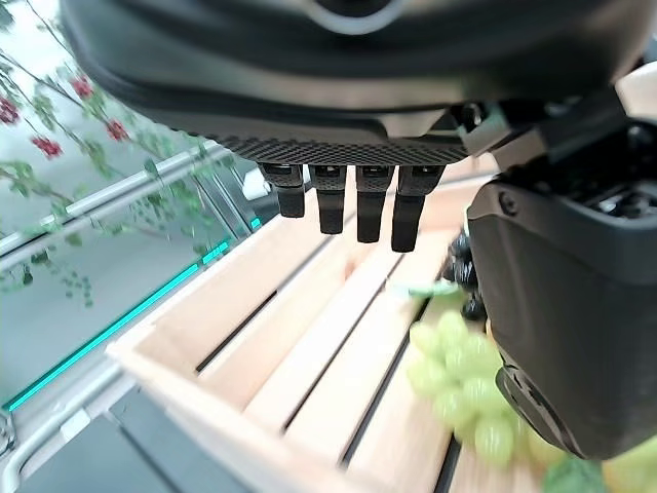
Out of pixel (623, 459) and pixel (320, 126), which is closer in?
pixel (320, 126)
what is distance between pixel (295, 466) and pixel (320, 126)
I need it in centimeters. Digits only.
10.2
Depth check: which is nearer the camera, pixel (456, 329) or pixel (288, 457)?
pixel (288, 457)
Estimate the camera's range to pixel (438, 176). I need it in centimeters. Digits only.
10.4
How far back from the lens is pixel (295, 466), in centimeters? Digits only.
10.1
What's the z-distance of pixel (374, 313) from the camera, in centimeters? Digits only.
29.7
